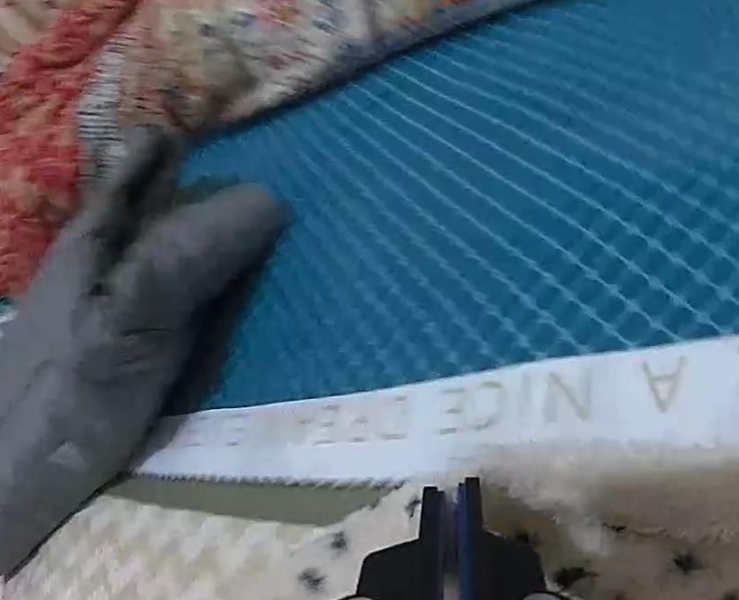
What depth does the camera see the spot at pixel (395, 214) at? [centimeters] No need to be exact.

28 cm

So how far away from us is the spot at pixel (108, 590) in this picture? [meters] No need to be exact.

0.28 m

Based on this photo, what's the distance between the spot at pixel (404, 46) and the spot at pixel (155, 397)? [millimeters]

279 mm

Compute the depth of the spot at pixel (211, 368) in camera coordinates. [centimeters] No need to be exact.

32 cm

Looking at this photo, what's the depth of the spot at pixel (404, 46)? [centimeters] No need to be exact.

35 cm

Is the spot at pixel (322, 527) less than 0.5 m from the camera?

yes

